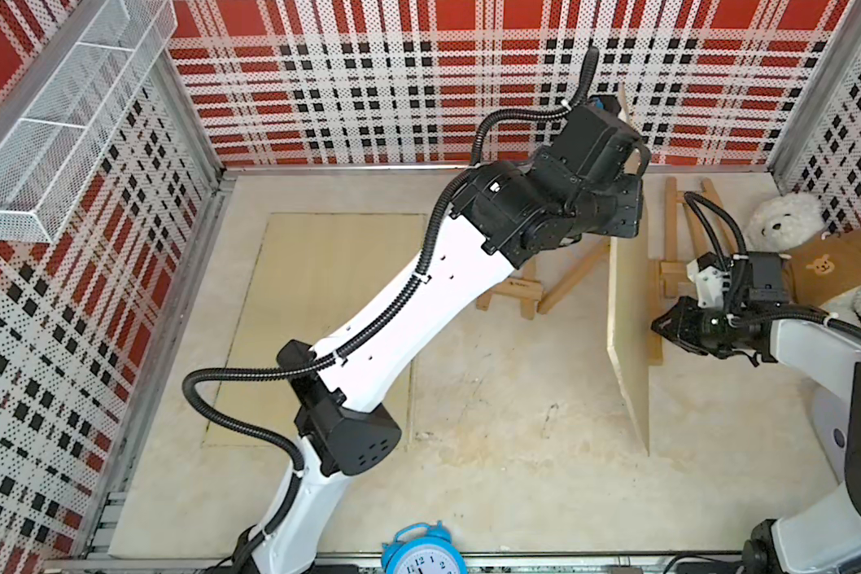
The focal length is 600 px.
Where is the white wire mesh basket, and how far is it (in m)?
(28, 191), 0.692 m
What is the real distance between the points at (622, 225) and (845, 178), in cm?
68.4
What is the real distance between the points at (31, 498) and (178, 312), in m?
0.352
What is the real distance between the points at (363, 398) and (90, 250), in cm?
62.4
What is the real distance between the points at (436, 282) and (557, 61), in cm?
73.3
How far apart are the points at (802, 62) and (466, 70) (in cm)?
61.3
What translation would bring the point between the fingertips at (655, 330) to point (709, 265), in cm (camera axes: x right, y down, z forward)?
6.0, -10.8, -6.3
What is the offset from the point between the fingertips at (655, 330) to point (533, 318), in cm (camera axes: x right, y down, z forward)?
-18.6, -0.9, 6.7
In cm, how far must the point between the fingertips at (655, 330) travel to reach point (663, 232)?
25.6
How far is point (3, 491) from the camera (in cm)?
71.3
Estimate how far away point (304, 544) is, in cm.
62.5
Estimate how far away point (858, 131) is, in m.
1.026
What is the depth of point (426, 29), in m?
1.042
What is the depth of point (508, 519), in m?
0.820
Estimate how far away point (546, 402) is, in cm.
92.1
